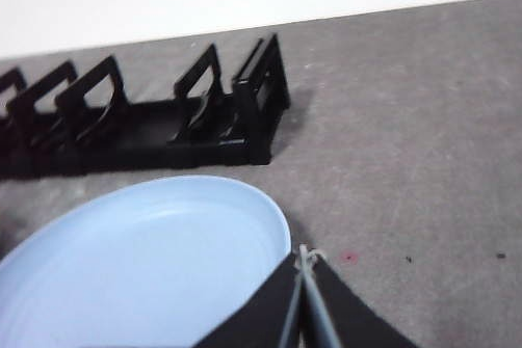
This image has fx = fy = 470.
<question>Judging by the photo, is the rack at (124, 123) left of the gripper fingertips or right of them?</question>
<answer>left</answer>
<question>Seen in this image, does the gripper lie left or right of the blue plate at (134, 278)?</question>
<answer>right</answer>
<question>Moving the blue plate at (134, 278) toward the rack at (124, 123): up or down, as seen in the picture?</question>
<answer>up</answer>
